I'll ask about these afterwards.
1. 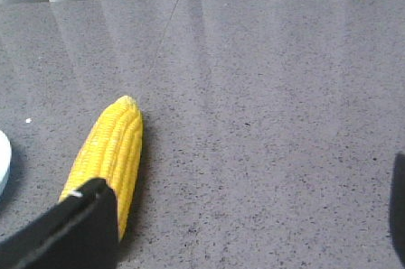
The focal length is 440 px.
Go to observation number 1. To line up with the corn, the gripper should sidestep left.
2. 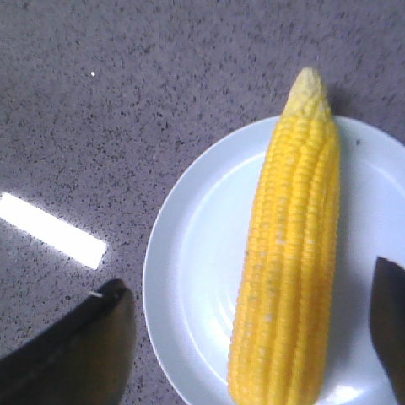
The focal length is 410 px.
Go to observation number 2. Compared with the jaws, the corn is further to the right in the image.
